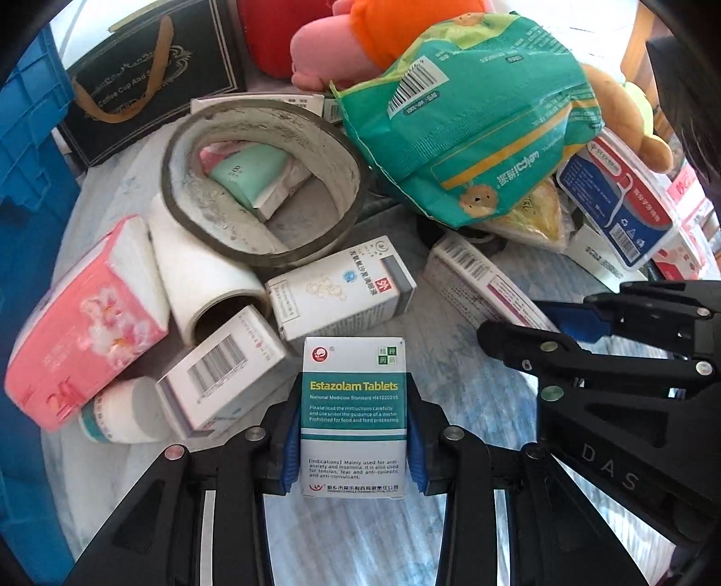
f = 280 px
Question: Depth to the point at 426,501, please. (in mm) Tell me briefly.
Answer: The camera sees the point at 426,501 at a depth of 106 mm.

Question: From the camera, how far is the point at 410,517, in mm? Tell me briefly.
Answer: The point at 410,517 has a depth from the camera of 103 mm.

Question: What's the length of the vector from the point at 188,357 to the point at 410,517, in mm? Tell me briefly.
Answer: distance from the point at 188,357 to the point at 410,517 is roughly 125 mm

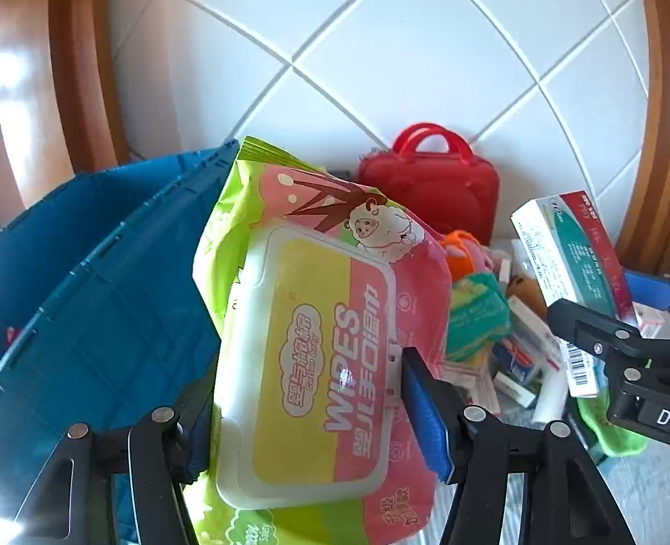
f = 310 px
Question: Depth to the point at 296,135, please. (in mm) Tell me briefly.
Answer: The camera sees the point at 296,135 at a depth of 653 mm.

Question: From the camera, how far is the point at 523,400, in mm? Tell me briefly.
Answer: The point at 523,400 has a depth from the camera of 375 mm.

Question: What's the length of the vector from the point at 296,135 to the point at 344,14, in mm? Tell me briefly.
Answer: distance from the point at 296,135 to the point at 344,14 is roughly 307 mm

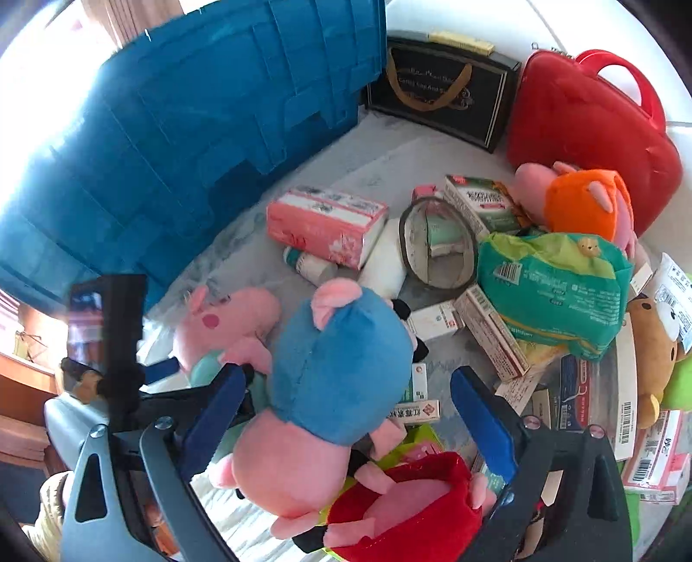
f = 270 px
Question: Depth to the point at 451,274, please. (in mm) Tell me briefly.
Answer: The camera sees the point at 451,274 at a depth of 278 mm.

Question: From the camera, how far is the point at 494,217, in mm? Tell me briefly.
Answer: The point at 494,217 has a depth from the camera of 250 mm.

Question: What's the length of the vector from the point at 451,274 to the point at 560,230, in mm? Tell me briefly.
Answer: distance from the point at 451,274 to the point at 560,230 is roughly 137 mm

